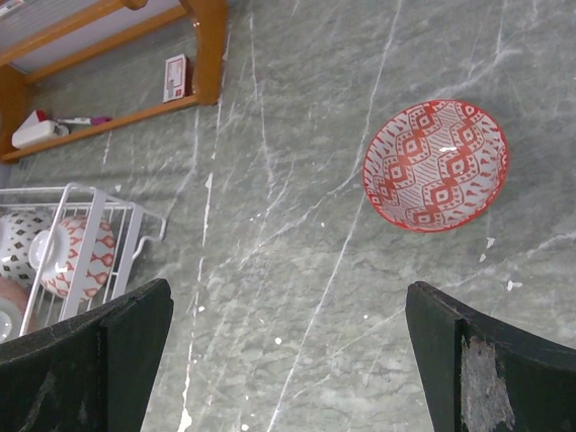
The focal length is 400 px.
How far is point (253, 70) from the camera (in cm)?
53.3
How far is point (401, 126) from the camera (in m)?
0.363
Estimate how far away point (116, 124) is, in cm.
61.3
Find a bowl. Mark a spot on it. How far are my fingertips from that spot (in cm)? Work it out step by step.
Where the fingertips would meet: pixel (294, 285), depth ≈ 14.9 cm
Bowl: pixel (435, 166), depth ≈ 37.6 cm
Forward = object depth - fingertip depth = 37.6 - 14.9 = 22.7 cm
Right of the fingertips ≈ 12.9 cm
Down from the fingertips ≈ -8.7 cm
Distance = √(forward² + right² + down²) = √(22.7² + 12.9² + (-8.7)²) = 27.5 cm
